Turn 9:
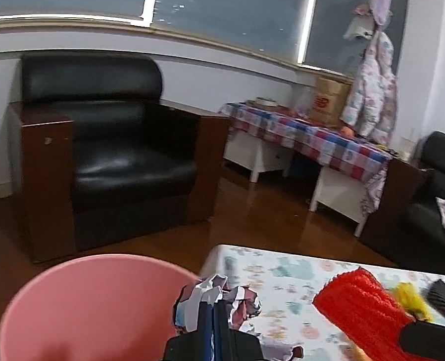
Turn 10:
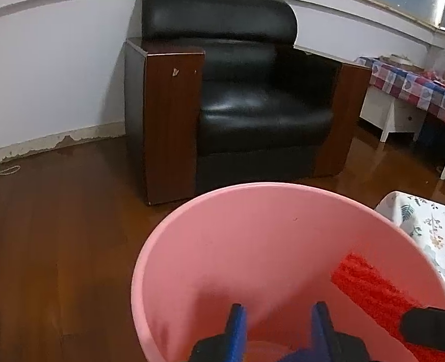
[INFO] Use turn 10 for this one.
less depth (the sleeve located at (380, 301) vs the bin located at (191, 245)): The sleeve
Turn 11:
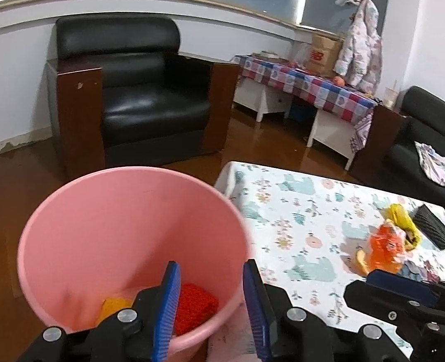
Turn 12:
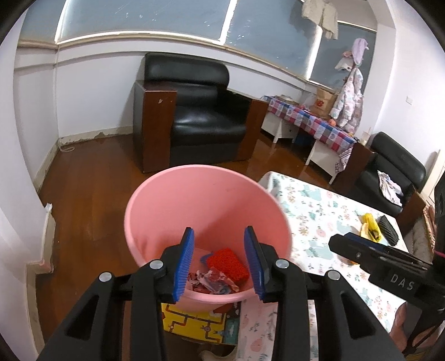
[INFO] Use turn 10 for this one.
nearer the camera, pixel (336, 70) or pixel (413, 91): Pixel (336, 70)
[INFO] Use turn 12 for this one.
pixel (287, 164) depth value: 1.69 metres
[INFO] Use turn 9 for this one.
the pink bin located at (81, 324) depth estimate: 0.30 metres
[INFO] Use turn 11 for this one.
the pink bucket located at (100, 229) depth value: 0.30 metres
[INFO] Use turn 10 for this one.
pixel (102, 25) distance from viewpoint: 1.37 metres
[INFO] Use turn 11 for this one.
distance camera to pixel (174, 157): 1.31 metres
